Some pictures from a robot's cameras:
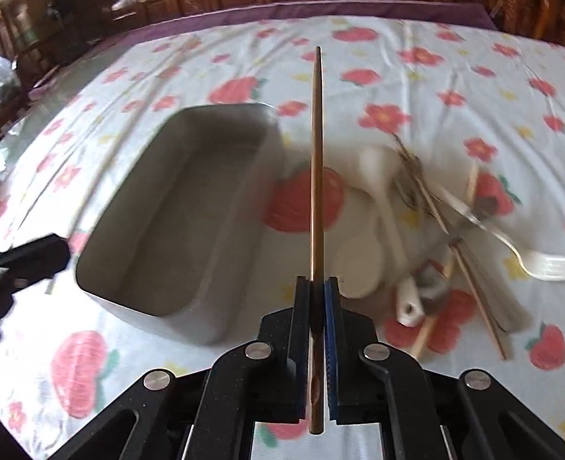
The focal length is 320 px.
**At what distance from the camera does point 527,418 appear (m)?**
0.05 meters.

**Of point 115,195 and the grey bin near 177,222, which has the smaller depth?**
Point 115,195.

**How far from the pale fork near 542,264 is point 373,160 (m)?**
0.16 meters.

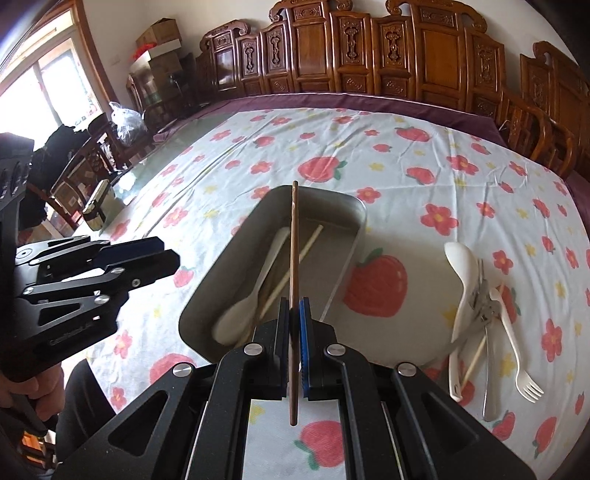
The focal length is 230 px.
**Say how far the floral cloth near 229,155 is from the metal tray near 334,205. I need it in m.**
0.33 meters.

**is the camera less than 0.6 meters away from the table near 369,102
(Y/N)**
N.

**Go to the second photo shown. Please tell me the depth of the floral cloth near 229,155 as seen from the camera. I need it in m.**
0.47 meters.

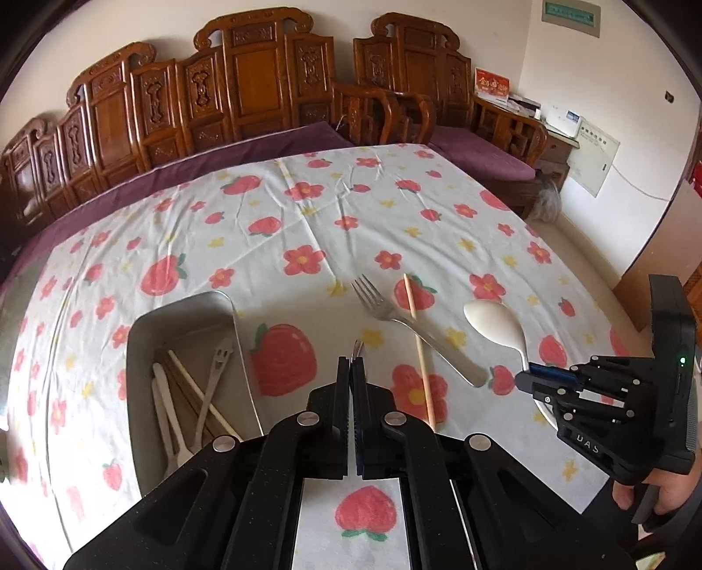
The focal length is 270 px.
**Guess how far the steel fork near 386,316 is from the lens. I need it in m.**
0.29 meters.

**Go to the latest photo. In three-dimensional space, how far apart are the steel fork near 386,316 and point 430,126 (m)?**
0.69 meters.

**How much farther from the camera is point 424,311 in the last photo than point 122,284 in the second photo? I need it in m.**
0.20 meters.

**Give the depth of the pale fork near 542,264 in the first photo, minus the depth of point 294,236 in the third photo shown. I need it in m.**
-0.18 meters.

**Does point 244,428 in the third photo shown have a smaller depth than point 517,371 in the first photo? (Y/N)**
N.

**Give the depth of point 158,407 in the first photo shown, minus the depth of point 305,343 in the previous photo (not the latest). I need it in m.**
-0.02 meters.

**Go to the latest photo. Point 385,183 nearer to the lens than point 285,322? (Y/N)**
N.

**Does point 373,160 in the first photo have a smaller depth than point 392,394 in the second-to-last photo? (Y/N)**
N.

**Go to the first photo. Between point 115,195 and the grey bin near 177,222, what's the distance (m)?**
0.06 meters.

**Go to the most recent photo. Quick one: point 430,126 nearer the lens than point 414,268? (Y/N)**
N.

